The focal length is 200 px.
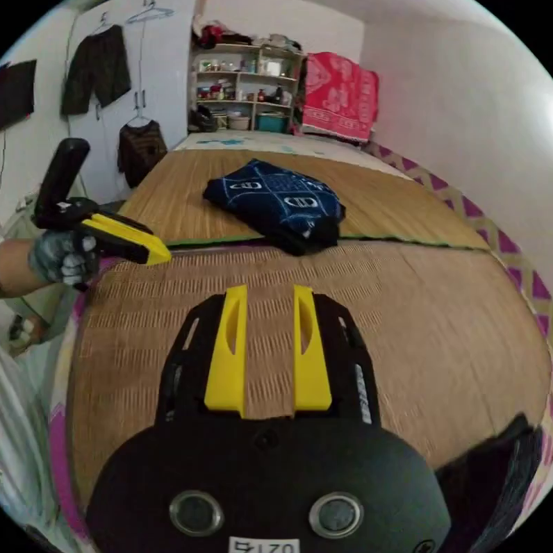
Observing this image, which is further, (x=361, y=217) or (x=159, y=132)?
(x=159, y=132)

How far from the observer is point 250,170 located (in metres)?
0.589

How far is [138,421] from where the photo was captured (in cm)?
16.9

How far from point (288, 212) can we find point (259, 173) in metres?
0.228

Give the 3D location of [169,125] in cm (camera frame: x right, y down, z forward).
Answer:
(-97.1, -141.2, 135.3)

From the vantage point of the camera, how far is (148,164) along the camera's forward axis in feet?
5.108

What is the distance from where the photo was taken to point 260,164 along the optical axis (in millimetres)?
628

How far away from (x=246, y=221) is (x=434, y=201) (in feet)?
4.742

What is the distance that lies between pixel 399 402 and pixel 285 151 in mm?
1394

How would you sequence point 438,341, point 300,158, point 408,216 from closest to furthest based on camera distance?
1. point 438,341
2. point 408,216
3. point 300,158

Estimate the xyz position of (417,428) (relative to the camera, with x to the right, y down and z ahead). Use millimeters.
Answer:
(221, 230, 201)

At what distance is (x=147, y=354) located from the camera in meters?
0.234

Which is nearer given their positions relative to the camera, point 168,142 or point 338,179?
point 338,179

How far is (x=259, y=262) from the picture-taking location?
39.1 cm

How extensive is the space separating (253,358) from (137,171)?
89.24 inches

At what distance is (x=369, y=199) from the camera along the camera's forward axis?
74.2 cm

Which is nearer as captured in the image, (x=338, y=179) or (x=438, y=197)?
(x=338, y=179)

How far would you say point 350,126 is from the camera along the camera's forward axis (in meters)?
1.769

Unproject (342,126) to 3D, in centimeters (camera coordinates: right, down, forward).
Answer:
(74.3, -168.3, 176.9)

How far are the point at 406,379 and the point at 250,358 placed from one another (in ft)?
0.853

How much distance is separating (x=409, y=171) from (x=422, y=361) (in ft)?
6.555

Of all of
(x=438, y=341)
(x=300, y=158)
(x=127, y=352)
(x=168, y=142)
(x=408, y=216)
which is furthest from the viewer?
(x=168, y=142)

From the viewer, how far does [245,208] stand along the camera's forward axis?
0.468 meters
